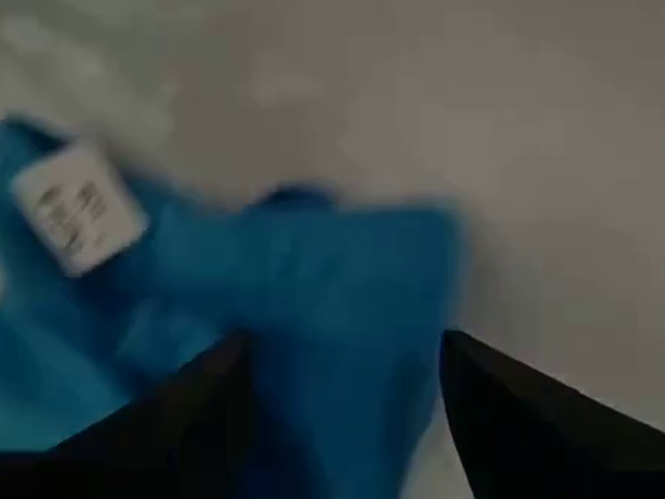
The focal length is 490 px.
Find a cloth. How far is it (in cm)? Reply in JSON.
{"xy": [321, 275], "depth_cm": 18.4}
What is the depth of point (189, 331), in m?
0.190
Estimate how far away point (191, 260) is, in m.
0.200
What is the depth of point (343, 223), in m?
0.184
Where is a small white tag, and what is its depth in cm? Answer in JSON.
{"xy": [82, 212], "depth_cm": 20.8}
